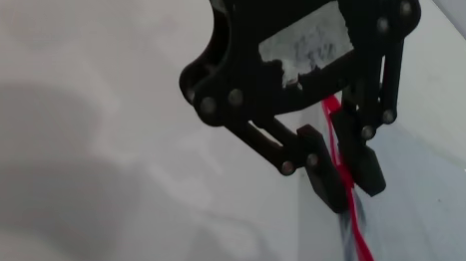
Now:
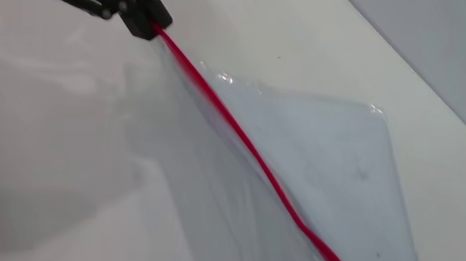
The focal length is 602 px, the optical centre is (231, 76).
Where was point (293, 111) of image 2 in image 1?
[406, 167]
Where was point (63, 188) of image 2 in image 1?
[171, 228]
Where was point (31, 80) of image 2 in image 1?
[145, 109]
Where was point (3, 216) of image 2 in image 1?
[113, 252]
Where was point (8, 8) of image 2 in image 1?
[126, 33]
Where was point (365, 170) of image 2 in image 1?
out of view
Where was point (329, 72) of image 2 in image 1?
[445, 127]
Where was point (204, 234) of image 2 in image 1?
out of view
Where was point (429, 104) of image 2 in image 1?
out of view
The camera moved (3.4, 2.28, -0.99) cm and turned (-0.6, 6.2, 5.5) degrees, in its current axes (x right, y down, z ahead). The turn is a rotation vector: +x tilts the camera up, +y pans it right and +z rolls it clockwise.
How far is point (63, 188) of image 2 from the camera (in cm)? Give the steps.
Match in image 1: (171, 228)
Lens distortion: small
Without the rotation = (171, 228) rotated by (0.6, -6.2, -5.5) degrees = (119, 232)
Disparity in x = 119 - 63 = 56 px
Pixels from centre = 119 - 231 = -112 px
Depth = (focal length * move right - pixels from centre * move ahead) / disparity = (602 * 3.4 - (-112) * (-0.99)) / 56 = (2046.8 - 110.88) / 56 = 1935.92 / 56 = 34.6 cm
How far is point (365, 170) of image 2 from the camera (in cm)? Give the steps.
Match in image 1: out of view, so can't triangulate
Depth ~ 41.0 cm
